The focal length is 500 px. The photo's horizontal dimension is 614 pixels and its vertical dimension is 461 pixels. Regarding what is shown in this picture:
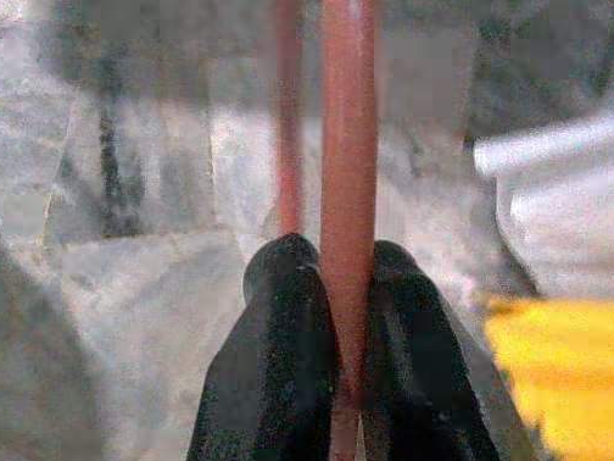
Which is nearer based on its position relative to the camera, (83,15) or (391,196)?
(83,15)

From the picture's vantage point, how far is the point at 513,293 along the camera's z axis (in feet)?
3.45

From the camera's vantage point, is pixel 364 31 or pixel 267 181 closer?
pixel 364 31

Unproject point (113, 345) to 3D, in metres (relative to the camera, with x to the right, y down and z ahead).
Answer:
(-0.261, 0.156, 0.653)

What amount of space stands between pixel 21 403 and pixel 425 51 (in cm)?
93.4

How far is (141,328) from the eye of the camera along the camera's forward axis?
67.3cm

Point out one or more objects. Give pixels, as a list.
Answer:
- red hanger (345,144)

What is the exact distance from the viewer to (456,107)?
1.04m

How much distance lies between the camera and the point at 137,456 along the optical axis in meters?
0.66

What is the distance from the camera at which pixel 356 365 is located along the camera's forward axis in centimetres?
7.5

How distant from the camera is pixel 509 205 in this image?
83.9 centimetres

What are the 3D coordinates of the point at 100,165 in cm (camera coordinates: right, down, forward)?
(-28.7, -9.0, 67.8)

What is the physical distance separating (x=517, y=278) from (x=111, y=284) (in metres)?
0.82

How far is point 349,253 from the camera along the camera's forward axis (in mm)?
74

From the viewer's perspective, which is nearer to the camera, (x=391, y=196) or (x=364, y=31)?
(x=364, y=31)

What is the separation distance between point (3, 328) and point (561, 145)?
2.527 ft

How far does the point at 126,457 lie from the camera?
2.153ft

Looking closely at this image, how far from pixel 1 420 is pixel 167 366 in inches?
8.22
